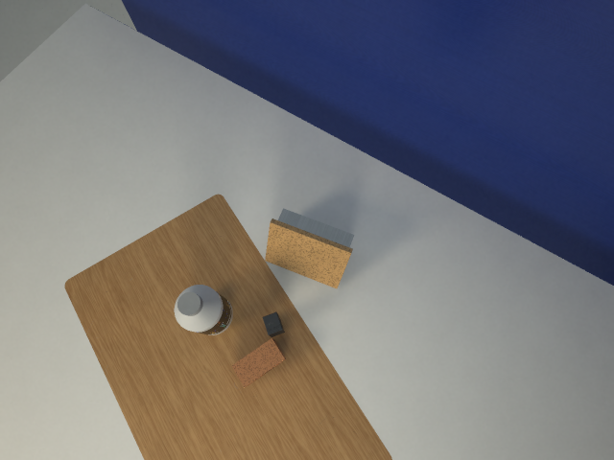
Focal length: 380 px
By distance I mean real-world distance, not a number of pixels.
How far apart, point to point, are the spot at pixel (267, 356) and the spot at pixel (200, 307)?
0.136 m
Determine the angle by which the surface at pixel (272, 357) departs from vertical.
89 deg
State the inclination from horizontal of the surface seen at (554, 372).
0 deg
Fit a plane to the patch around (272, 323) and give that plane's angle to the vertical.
89 deg
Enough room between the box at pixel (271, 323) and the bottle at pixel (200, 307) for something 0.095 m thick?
no
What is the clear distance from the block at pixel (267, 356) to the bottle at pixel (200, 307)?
0.056 m
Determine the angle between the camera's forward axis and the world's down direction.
19 deg
